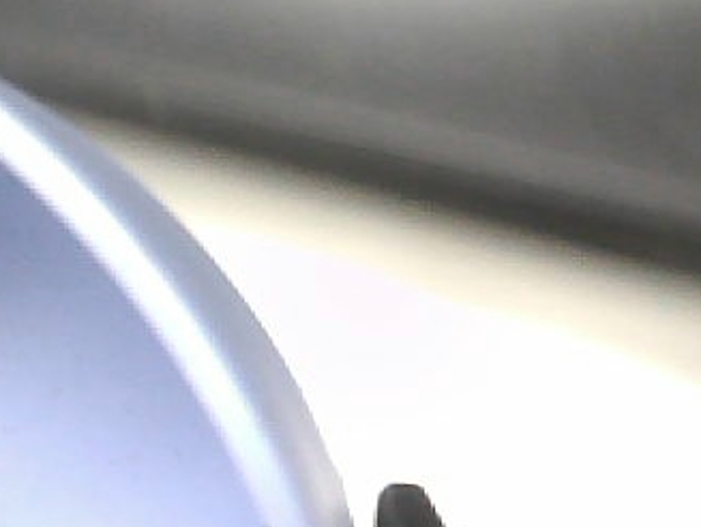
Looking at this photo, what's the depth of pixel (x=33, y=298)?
15.1 cm
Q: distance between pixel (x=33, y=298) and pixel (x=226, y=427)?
6.6 cm
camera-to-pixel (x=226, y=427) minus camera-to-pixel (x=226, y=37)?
-23.9 cm
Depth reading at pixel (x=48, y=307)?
15.1 cm
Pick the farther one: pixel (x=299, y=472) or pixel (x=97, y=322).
pixel (x=97, y=322)
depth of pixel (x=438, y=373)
37.6 cm
